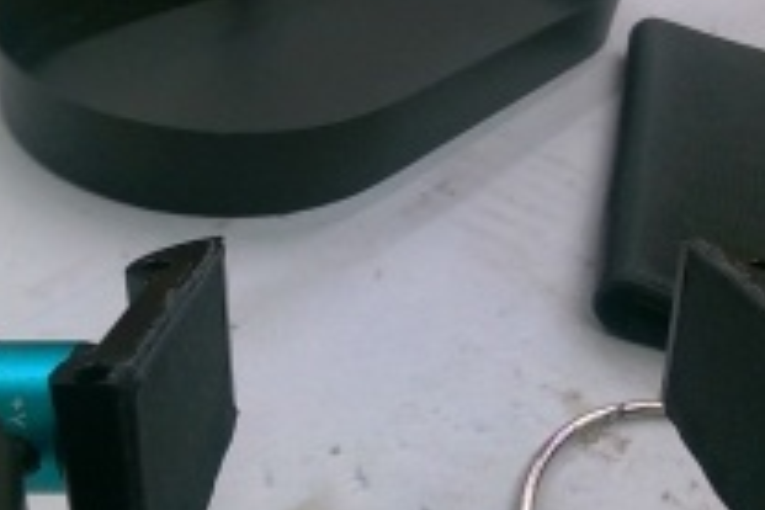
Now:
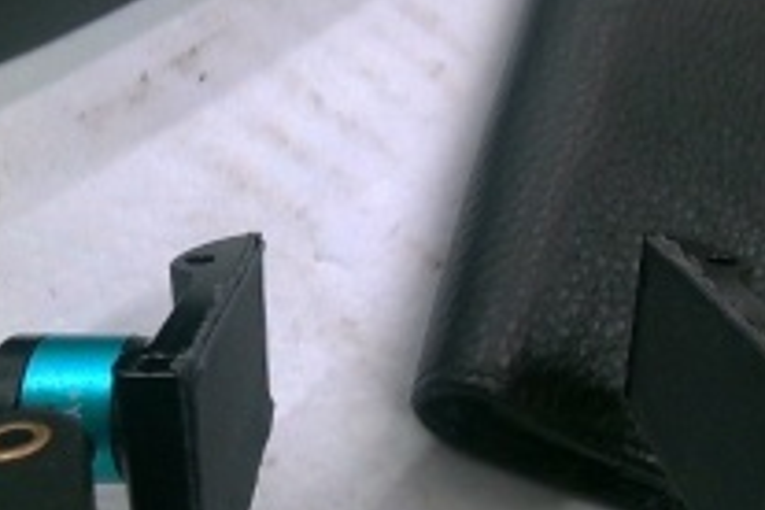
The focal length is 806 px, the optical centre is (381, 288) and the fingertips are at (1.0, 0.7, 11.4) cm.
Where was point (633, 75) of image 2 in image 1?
[680, 164]
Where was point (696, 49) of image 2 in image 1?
[714, 152]
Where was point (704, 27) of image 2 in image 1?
[718, 146]
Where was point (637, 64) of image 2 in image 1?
[681, 159]
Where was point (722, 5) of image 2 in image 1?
[726, 132]
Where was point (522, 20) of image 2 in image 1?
[614, 157]
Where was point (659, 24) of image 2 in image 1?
[690, 145]
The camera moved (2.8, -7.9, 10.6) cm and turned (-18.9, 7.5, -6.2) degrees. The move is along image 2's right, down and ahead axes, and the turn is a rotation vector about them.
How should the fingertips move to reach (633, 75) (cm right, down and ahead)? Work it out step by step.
Same point in image 1: (680, 164)
Lens distortion: small
Without the rotation = (680, 164) rotated by (18.9, -7.5, 6.2) degrees = (616, -90)
Disparity in y = -90 - 75 = -165 px
Pixels from centre = -90 - 288 = -378 px
Depth = (focal length · move down - pixels from centre · move ahead) / disparity = (806 · (-7.9) - (-378) · 10.6) / (-165) = (-6367.4 - (-4006.8)) / (-165) = -2360.6 / (-165) = 14.3 cm
Right of the camera = (x - centre x) · depth / focal length = (633 - 381) · 14.3 / 806 = 4.5 cm
Down from the camera = (y - centre y) · depth / focal length = (75 - 288) · 14.3 / 806 = -3.8 cm
From the fingertips = (right, down, depth) - fingertips = (4.5, -3.8, 14.3) - (1.0, 0.7, 11.4) = (3.5, -4.5, 2.9) cm
Between the fingers? no
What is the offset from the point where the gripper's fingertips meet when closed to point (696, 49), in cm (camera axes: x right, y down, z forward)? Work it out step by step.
Same point in image 1: (714, 152)
Lens distortion: small
Without the rotation = (714, 152) rotated by (18.9, -7.5, 6.2) degrees = (653, -99)
Disparity in y = -99 - 49 = -148 px
Pixels from centre = -99 - 288 = -387 px
Depth = (focal length · move down - pixels from centre · move ahead) / disparity = (806 · (-7.9) - (-387) · 10.6) / (-148) = (-6367.4 - (-4102.2)) / (-148) = -2265.2 / (-148) = 15.3 cm
Right of the camera = (x - centre x) · depth / focal length = (696 - 381) · 15.3 / 806 = 6.0 cm
Down from the camera = (y - centre y) · depth / focal length = (49 - 288) · 15.3 / 806 = -4.5 cm
From the fingertips = (right, down, depth) - fingertips = (6.0, -4.5, 15.3) - (1.0, 0.7, 11.4) = (5.0, -5.2, 3.9) cm
Between the fingers? no
